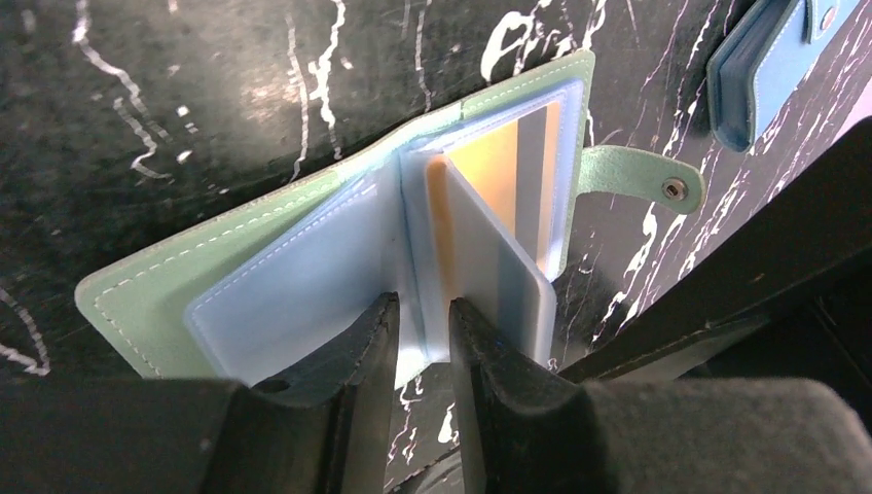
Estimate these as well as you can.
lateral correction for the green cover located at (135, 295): 0.063 metres left.
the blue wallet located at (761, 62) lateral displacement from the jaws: 0.151 metres right.
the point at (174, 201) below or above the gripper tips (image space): Above.
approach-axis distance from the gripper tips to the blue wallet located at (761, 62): 0.108 metres.
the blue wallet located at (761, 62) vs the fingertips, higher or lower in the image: Higher.
